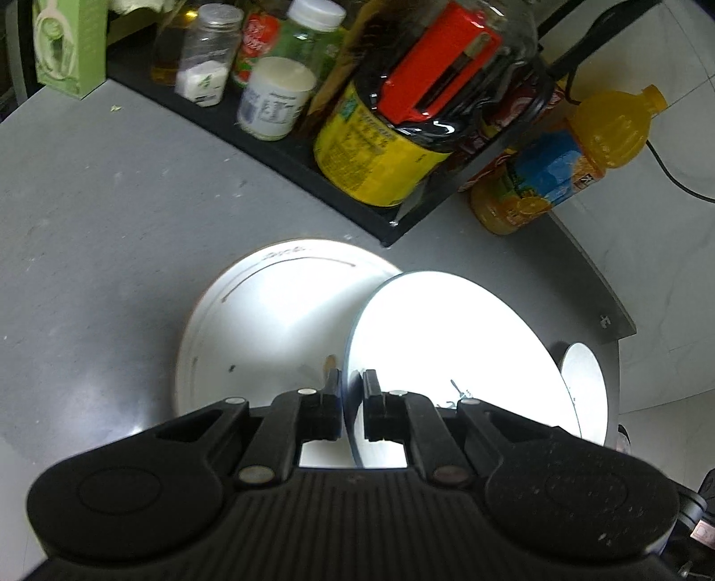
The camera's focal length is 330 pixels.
[INFO] larger camera distance the black rack located at (286, 152) or the spot at (378, 151): the black rack located at (286, 152)
[INFO] depth at the spot at (300, 247): 219 mm
[INFO] distance camera to the spot at (580, 225): 412 mm
[INFO] larger camera distance the spot at (620, 204) or the spot at (70, 301): the spot at (620, 204)
[INFO] the spot at (326, 52) depth: 206 mm
